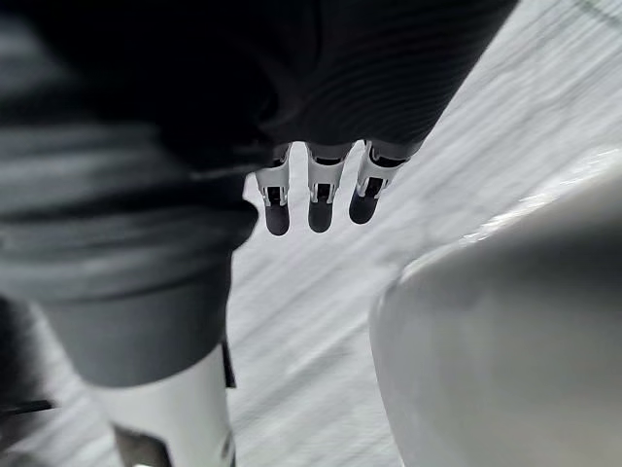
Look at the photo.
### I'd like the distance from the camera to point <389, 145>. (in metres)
0.087 m

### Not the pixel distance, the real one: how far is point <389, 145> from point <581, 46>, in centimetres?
68.5 cm

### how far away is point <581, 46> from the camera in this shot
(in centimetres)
48.8 cm

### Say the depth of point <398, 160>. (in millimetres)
120 mm

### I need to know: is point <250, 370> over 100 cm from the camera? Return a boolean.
false

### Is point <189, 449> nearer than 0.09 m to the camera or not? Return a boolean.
true

